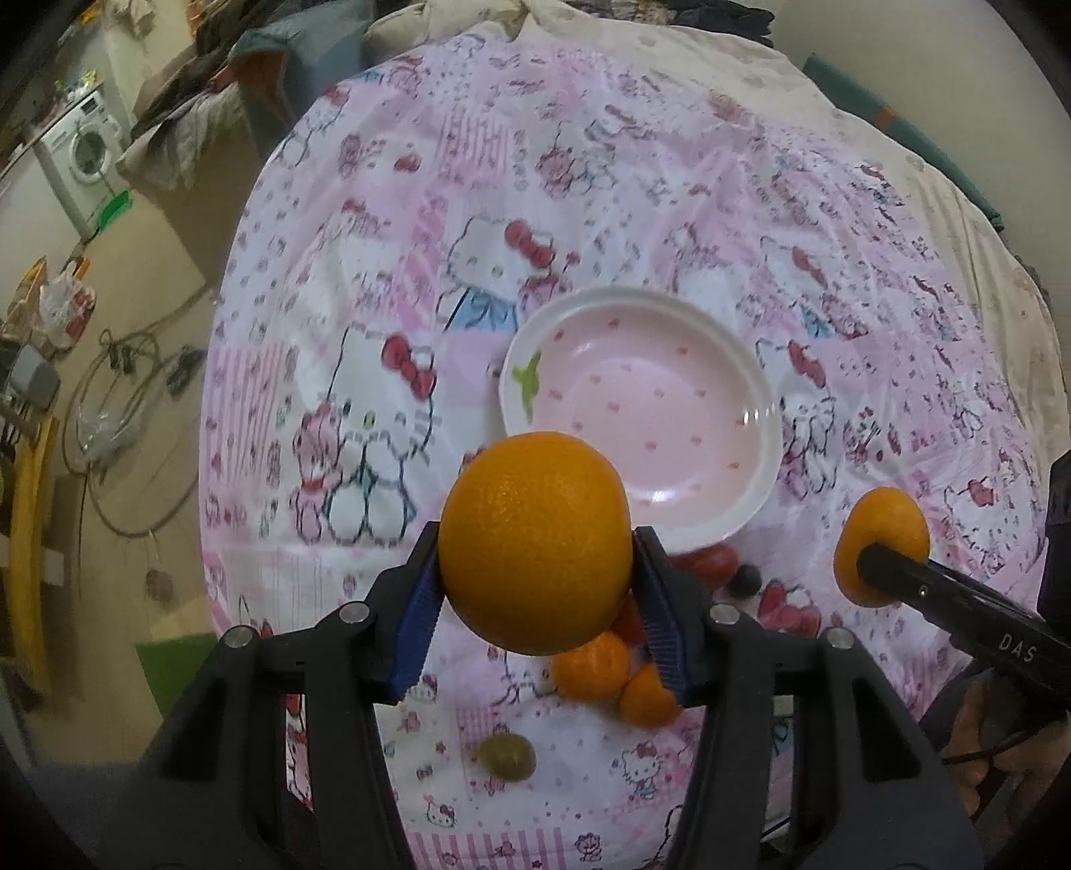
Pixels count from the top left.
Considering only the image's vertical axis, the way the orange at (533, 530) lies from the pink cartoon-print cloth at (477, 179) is down.
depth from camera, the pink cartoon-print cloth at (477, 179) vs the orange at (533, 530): farther
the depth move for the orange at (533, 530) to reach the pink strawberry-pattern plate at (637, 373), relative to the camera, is farther
